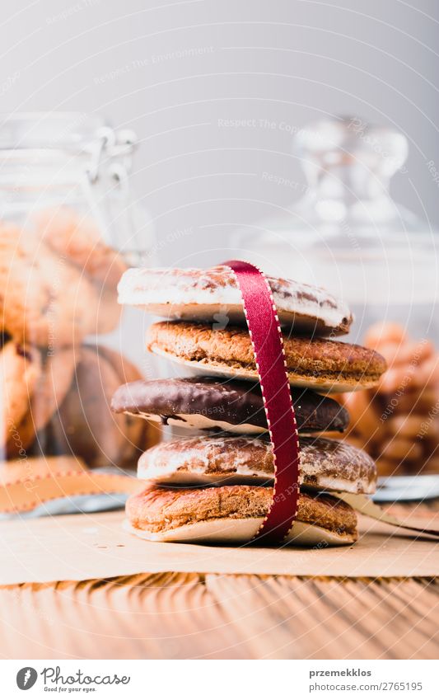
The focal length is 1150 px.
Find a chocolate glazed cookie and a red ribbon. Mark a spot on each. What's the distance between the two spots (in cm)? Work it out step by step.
Chocolate glazed cookie: pixel (221, 405), depth ≈ 35.5 cm
Red ribbon: pixel (273, 398), depth ≈ 35.1 cm
Gap across the image ≈ 1.6 cm
Depth gap = 35.5 - 35.1 = 0.4 cm
Straight-line distance = √(gap across the image² + depth gap²) = √(1.6² + 0.4²) = 1.6 cm
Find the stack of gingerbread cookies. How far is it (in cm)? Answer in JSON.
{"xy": [235, 415], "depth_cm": 35.7}
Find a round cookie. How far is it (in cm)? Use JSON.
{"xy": [256, 463], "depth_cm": 36.0}
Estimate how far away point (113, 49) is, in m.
0.499
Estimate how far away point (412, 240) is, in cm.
53.9
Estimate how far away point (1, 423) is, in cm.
43.2
